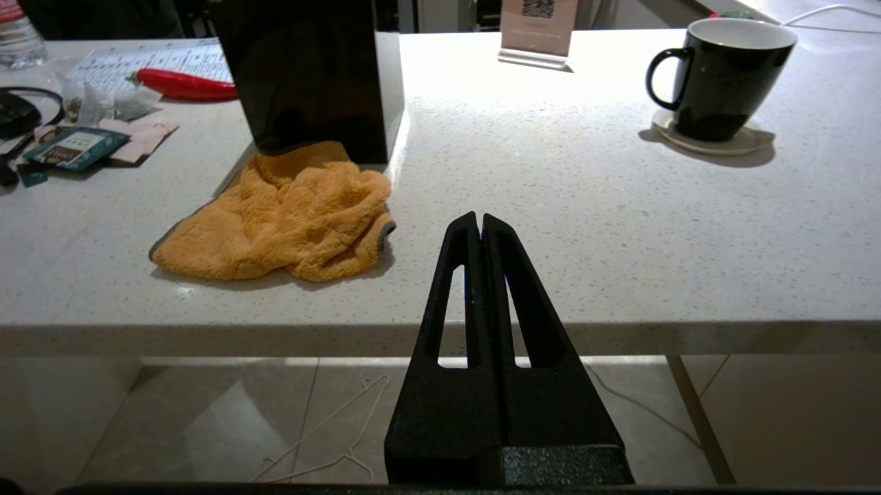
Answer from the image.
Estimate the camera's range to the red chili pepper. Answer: 22.4 inches.
